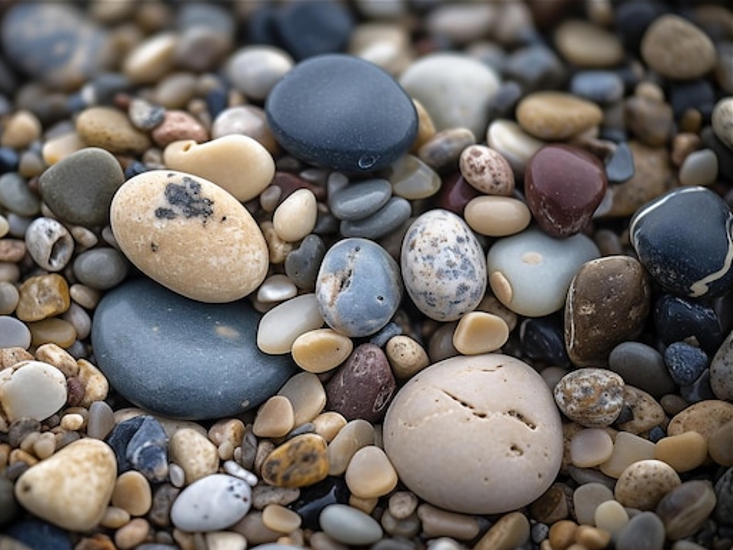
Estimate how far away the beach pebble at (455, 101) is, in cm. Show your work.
Edges: (399, 79), (488, 110)
Real size ≈ 2.9 cm
Apparent size = √((488 - 399)² + (110 - 79)²) = 94 px
Focal length ≈ 1590 px
Depth = focal length · real size / apparent size = 1590 · 2.9 / 94 = 49.1 cm
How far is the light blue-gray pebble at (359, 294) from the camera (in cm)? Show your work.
Edges: (357, 237), (357, 338)
Real size ≈ 2.7 cm
Apparent size = 338 - 237 = 101 px
Depth = focal length · real size / apparent size = 1590 · 2.7 / 101 = 42.5 cm
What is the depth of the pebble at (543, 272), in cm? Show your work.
Edges: (486, 256), (599, 256)
Real size ≈ 3.2 cm
Apparent size = 599 - 486 = 113 px
Depth = focal length · real size / apparent size = 1590 · 3.2 / 113 = 45.0 cm
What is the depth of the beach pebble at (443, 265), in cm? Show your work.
Edges: (443, 209), (443, 322)
Real size ≈ 3.1 cm
Apparent size = 322 - 209 = 113 px
Depth = focal length · real size / apparent size = 1590 · 3.1 / 113 = 43.6 cm
